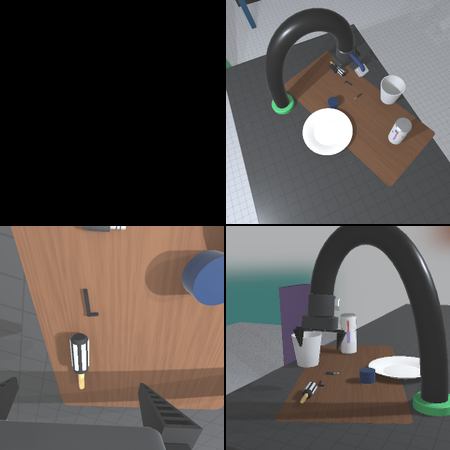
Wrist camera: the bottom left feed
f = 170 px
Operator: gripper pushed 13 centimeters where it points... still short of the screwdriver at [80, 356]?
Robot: No.
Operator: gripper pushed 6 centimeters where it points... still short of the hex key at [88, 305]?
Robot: Yes.
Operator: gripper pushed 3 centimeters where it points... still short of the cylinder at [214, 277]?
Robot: Yes.
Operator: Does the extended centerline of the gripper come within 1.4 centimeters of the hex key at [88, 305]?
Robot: No.
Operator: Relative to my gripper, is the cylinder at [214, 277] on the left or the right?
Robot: Right.
